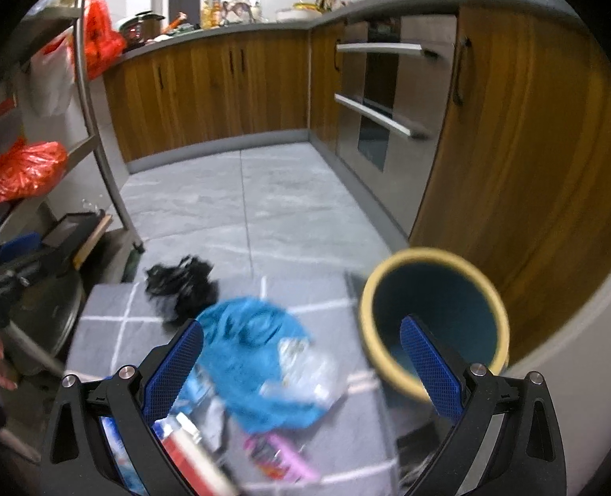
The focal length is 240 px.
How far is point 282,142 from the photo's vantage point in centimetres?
141.0

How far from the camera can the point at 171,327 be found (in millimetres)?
314

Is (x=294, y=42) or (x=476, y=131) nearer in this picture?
(x=476, y=131)

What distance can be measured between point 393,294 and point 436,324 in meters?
0.136

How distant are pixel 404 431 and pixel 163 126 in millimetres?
1664

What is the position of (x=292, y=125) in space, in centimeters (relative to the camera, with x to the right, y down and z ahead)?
(-7.7, -73.7, 133.8)

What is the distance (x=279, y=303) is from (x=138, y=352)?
0.771 ft

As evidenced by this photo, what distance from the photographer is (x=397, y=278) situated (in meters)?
0.391

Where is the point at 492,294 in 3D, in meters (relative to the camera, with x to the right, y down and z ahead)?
(0.317, 0.077, 0.319)

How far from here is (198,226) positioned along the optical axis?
2.753 ft

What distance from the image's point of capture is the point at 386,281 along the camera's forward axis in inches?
14.58

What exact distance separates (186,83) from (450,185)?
132.5cm

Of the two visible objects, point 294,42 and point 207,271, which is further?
point 294,42

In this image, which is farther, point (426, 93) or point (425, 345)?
point (426, 93)

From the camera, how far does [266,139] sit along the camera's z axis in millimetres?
1363

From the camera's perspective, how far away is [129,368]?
0.059 m

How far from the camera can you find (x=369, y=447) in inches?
7.89
